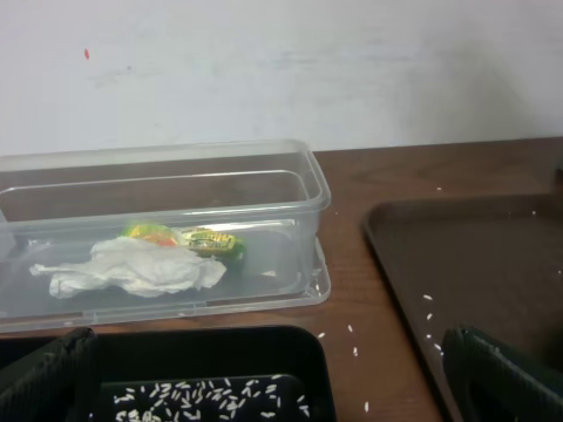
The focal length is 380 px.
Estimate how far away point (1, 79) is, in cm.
51.6
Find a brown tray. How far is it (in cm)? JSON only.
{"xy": [521, 261], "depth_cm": 36.5}
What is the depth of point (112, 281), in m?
0.31
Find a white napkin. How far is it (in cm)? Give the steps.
Position in the image: (154, 270)
Endpoints: (31, 268), (224, 266)
Size in pixels = sqrt((224 - 31)^2 + (268 - 266)^2) = 193 px
True size ≈ 15.7 cm
Distance from the camera = focal length * true size / size in pixels = 380 * 15.7 / 193 = 30.9 cm
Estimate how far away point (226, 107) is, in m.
0.56
